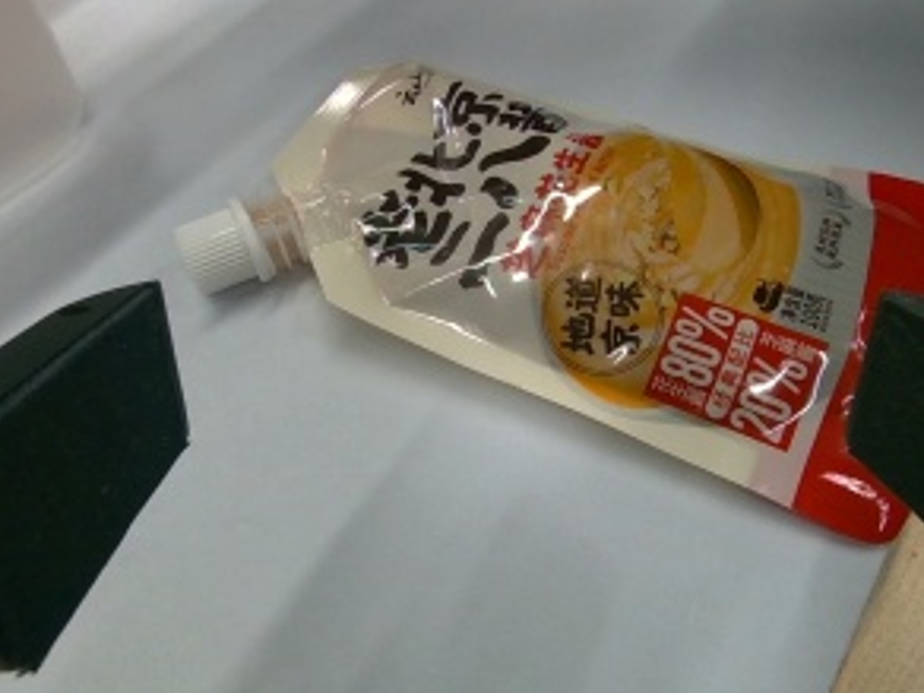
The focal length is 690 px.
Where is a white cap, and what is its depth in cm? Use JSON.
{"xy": [223, 251], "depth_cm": 15.5}
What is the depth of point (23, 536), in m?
0.063
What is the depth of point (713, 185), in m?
0.155
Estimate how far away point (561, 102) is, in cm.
19.3
